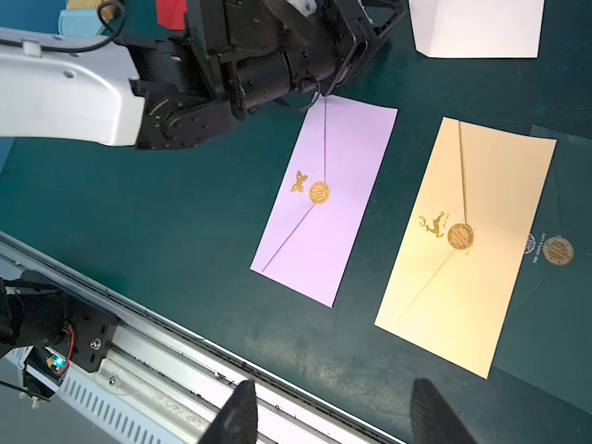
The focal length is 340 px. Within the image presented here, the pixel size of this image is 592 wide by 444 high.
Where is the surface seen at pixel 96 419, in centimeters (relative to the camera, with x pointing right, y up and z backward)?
(-24.9, -23.2, -46.5)

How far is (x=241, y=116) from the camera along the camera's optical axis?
0.314 m

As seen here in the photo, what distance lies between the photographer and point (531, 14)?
0.338 meters

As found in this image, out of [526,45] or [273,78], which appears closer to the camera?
[273,78]

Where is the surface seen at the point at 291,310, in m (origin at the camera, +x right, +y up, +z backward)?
(-0.003, -0.092, -0.389)

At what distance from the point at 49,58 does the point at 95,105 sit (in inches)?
1.36

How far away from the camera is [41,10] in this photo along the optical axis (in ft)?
2.149

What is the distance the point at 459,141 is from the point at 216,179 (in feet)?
0.992

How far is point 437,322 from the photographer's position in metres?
0.326

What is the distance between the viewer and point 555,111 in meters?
0.315

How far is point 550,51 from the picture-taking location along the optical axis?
0.325 metres

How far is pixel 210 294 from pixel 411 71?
34.8 centimetres

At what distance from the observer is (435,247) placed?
338 mm

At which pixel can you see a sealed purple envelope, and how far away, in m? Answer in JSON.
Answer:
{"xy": [330, 200], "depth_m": 0.392}

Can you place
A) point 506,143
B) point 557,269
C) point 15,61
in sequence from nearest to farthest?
point 15,61
point 557,269
point 506,143

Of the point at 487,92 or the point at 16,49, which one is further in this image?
the point at 487,92

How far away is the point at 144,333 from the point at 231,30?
0.367 metres

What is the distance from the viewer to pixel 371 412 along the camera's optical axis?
33.8 centimetres
